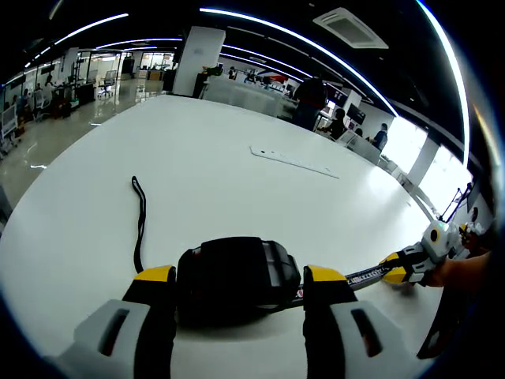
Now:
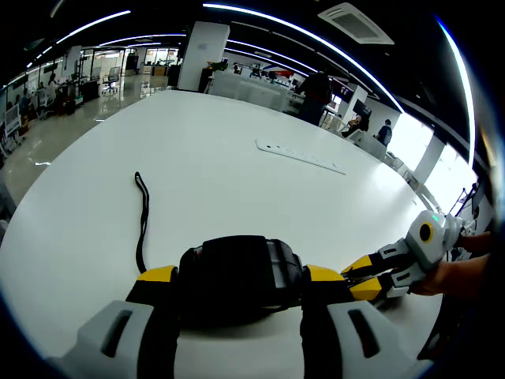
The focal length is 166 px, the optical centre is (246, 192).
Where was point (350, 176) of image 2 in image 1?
[344, 180]
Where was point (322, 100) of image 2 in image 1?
[316, 105]
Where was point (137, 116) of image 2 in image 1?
[133, 120]
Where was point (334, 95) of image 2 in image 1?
[328, 100]
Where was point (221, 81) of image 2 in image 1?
[216, 86]
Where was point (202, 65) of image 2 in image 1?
[197, 70]
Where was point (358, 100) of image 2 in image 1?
[352, 105]
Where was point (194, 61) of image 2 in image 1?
[189, 66]
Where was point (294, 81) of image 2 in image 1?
[288, 86]
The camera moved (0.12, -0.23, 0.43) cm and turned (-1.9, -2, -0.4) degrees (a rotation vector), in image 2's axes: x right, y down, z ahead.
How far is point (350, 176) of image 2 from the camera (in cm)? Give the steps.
Match in image 1: (344, 180)
Lens distortion: too large to triangulate
Depth ≈ 46.3 cm
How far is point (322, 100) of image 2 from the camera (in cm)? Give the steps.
Match in image 1: (316, 105)
Lens distortion: too large to triangulate
Depth ≈ 227.0 cm
